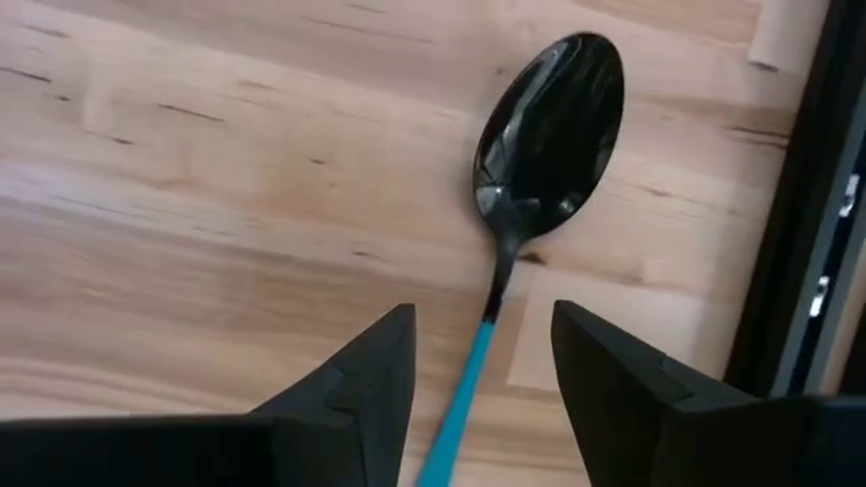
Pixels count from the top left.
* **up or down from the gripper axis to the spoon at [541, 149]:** up
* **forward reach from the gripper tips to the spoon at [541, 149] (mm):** 44
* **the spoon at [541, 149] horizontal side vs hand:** right
